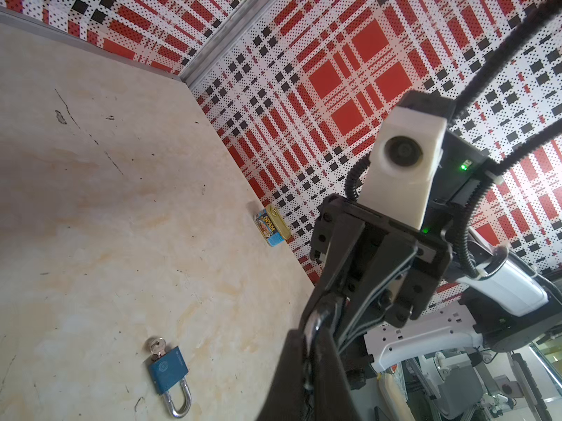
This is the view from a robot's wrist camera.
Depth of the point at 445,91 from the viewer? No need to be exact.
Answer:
About 55 centimetres
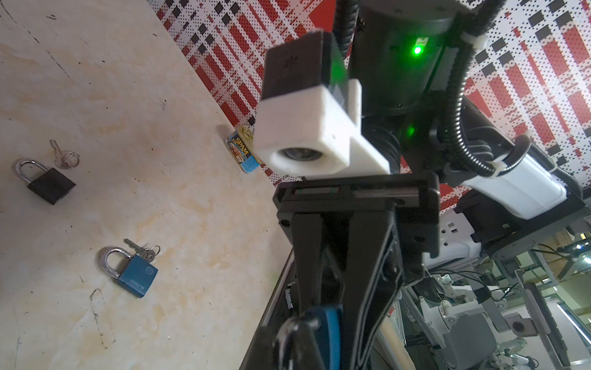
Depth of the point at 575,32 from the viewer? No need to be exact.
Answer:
About 55 centimetres
